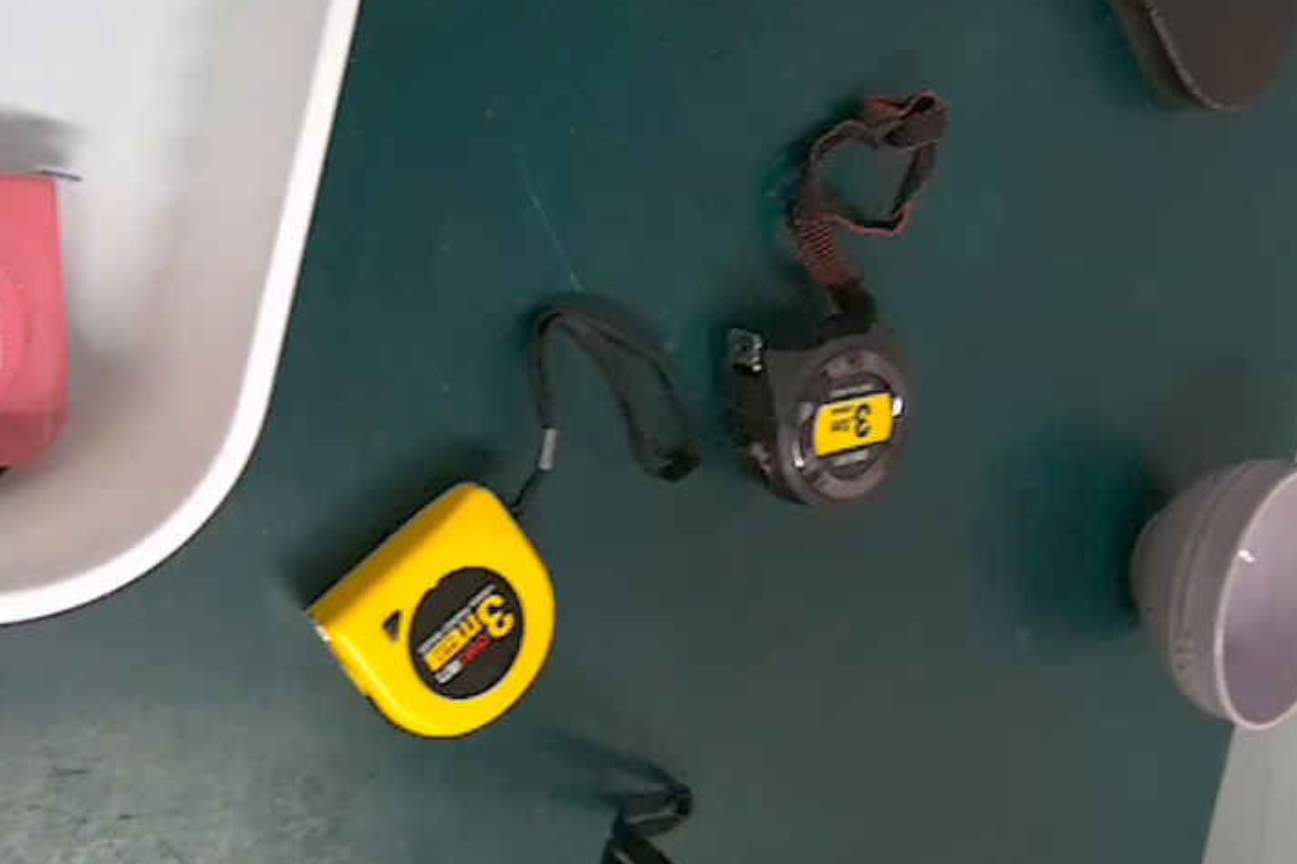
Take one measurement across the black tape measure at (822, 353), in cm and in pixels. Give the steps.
Physical span ≈ 12.4 cm
Edge pixels: (807, 502), (847, 115)
Span in pixels = √((847 - 807)² + (502 - 115)²) = 389 px
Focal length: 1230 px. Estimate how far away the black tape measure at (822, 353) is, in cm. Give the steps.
Depth = focal length · physical span / span in pixels = 1230 · 12.4 / 389 = 39.2 cm
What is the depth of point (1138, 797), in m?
0.617
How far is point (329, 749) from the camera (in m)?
0.345
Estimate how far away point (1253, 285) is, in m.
0.605
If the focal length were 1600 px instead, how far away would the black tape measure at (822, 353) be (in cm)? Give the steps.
Depth = focal length · physical span / span in pixels = 1600 · 12.4 / 389 = 51.0 cm
